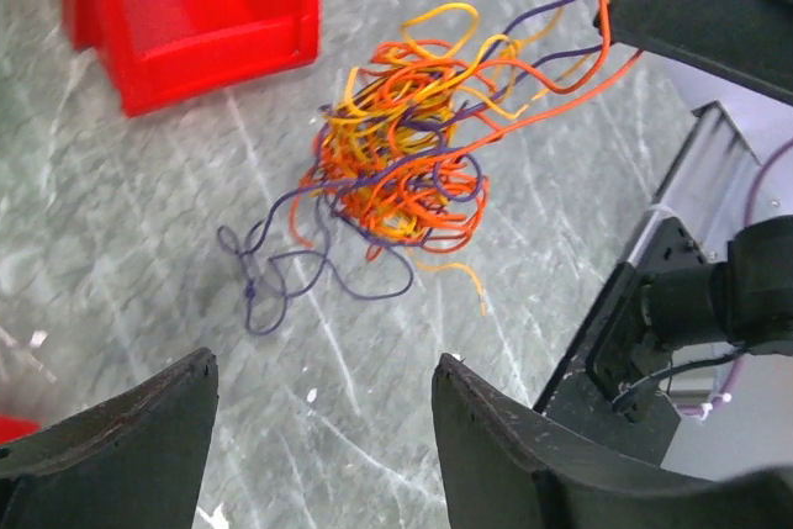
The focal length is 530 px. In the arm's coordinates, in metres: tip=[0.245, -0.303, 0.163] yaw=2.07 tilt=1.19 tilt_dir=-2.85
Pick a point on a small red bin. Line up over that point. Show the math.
Small red bin: pixel (183, 48)
Where the gripper would land: (203, 395)
Error right in the picture ≈ -0.035 m
Error up in the picture ≈ 0.161 m
Picture right, in the arm's axes = (cos(yaw), sin(yaw)) = (cos(2.07), sin(2.07)) = (-0.479, 0.878)
Picture up, in the arm's axes = (-sin(yaw), cos(yaw)) = (-0.878, -0.479)
Move = error right * picture right + error up * picture up = -0.035 * (-0.479, 0.878) + 0.161 * (-0.878, -0.479) = (-0.125, -0.108) m
Goal = tip + move = (0.245, -0.303) + (-0.125, -0.108) = (0.120, -0.411) m
Distance to move = sqrt((-0.125)^2 + (-0.108)^2) = 0.165 m
Lined up before the move (within 0.02 m)? 0.165 >= 0.02, so no
